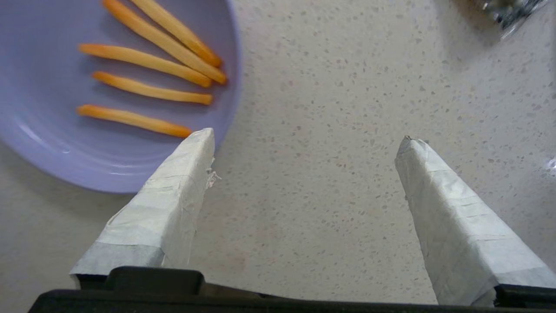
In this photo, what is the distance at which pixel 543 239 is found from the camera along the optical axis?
0.245m

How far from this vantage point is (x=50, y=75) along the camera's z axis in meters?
0.205

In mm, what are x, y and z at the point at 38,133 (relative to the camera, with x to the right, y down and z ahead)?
(-184, -18, 211)

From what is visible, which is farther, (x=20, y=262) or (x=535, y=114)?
(x=20, y=262)

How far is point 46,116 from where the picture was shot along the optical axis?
21.2 cm

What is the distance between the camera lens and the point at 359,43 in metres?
0.195

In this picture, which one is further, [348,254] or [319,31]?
[348,254]

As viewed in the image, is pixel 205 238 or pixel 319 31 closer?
pixel 319 31

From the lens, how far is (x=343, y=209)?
24.2cm

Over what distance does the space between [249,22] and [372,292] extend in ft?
0.872

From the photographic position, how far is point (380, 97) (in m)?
0.207

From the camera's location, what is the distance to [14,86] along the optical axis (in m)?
0.203

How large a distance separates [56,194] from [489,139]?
1.167ft

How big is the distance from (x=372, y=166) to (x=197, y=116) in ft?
0.471

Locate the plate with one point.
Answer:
[87, 143]

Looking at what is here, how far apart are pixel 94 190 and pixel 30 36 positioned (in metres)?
0.117

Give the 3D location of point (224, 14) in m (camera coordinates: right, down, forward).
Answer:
(-0.037, -0.095, 0.187)

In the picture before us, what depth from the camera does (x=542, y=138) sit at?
0.698 feet
